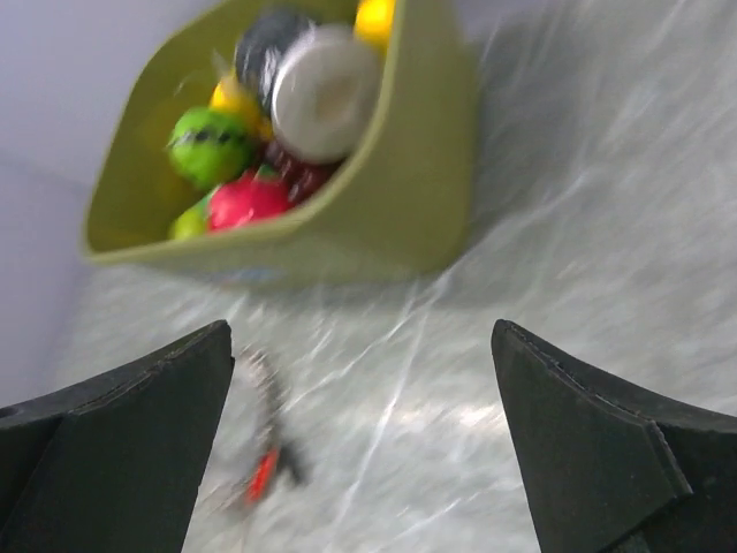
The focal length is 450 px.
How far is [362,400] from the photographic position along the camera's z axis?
396 mm

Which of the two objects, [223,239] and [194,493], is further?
[223,239]

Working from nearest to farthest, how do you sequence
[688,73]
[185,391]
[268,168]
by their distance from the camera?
[185,391]
[688,73]
[268,168]

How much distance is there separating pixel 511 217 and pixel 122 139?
0.42 metres

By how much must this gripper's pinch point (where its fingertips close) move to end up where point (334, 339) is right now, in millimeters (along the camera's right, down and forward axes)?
(-36, 44, 289)

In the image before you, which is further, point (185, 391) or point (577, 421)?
point (185, 391)

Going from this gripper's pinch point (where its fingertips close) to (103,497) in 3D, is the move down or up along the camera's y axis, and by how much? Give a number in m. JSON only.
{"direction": "down", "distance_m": 0.021}

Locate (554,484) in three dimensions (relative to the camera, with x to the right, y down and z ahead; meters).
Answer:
(0.039, 0.046, 0.098)

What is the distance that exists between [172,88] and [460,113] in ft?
1.18

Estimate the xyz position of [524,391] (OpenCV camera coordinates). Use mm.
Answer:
(39, 31, 118)

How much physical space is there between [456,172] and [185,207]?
1.146ft

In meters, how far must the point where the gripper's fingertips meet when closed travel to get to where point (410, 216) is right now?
0.18

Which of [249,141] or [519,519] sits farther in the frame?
[249,141]

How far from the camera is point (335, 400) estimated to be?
1.355ft

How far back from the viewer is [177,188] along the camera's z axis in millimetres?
536

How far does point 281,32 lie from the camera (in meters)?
0.35

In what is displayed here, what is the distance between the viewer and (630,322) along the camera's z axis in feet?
0.97

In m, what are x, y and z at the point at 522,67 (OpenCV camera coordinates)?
(0.134, -0.191, 0.416)

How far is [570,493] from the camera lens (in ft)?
0.30

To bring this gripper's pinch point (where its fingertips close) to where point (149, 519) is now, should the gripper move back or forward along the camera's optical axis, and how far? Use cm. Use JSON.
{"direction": "back", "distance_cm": 5.4}

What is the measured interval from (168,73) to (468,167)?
14.80 inches

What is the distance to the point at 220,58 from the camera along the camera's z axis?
1.670ft

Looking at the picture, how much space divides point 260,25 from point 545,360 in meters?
0.38

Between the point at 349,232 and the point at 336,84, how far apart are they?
13.7 cm

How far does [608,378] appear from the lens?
0.10 m

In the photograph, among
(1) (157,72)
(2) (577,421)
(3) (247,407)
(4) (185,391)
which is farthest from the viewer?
(1) (157,72)

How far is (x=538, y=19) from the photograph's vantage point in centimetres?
42.4
